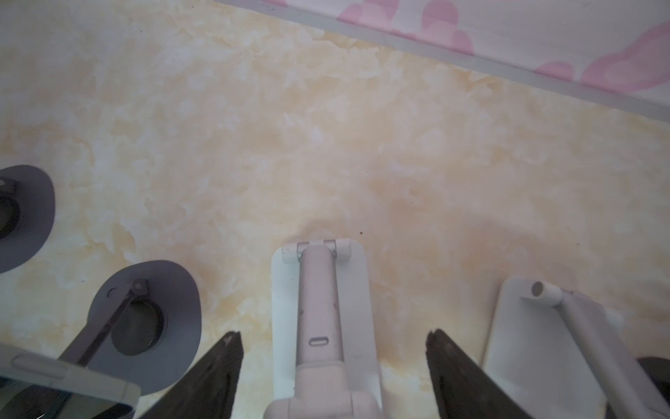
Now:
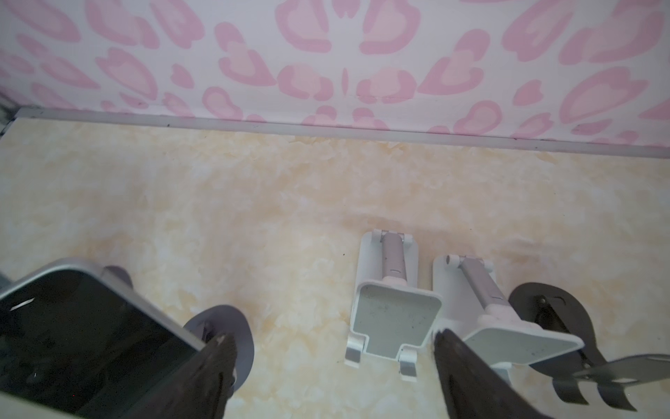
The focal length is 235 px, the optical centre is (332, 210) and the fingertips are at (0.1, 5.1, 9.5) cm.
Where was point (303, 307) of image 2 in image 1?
[283, 296]
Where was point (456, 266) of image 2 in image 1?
[553, 304]
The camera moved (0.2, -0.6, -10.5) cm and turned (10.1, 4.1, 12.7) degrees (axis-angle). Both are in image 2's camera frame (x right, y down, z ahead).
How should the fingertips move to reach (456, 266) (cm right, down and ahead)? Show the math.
Match in image 1: (553, 304)
Lens distortion: small
Without the rotation = (553, 304) rotated by (-10.1, -4.1, -12.7) degrees = (556, 296)
Shift in x = 556 - 456 = 100 px
Pixels from centre = 556 - 332 = 224 px
Depth = (focal length × move right - pixels from centre × move ahead) / shift = (235 × 0.2 - 224 × (-10.5)) / 100 = (47 - (-2352)) / 100 = 2399 / 100 = 24.0 cm
Right of the camera ≈ 12.7 cm
Down from the camera ≈ 5.3 cm
From the fingertips = (right, down, depth) - fingertips = (12.7, 5.3, 24.0) - (0.1, 5.1, 9.5) = (12.6, 0.2, 14.5) cm
Would closing now pinch that exact spot? no
